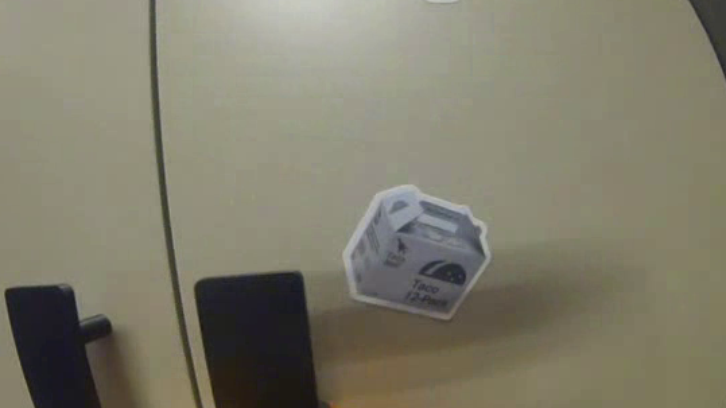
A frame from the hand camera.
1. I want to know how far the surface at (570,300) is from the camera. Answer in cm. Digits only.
14.3
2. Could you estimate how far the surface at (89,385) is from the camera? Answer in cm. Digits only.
10.3
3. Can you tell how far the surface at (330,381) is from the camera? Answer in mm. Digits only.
138
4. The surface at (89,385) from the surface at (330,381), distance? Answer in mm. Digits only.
81
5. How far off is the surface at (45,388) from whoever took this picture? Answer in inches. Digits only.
3.8
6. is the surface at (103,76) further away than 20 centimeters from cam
no
